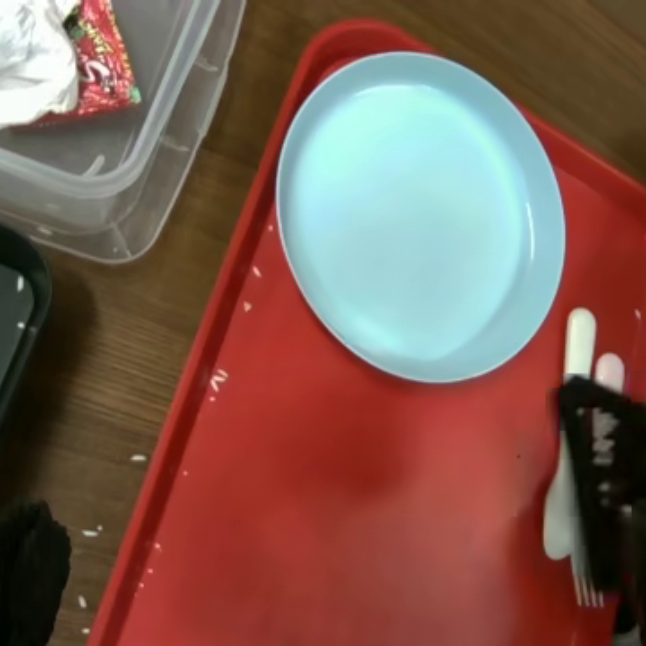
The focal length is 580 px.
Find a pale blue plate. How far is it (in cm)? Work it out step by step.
Location: (422, 209)
Edge pixels: (380, 56), (461, 378)
Size in pixels = √((461 − 380)² + (378 − 56)²) = 332 px
Actual size ≈ 18.6 cm
Depth = focal length × actual size ÷ size in pixels = 580 × 18.6 ÷ 332 = 32.5 cm
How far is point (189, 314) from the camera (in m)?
0.29
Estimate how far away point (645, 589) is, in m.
0.09
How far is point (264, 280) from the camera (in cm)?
30.2
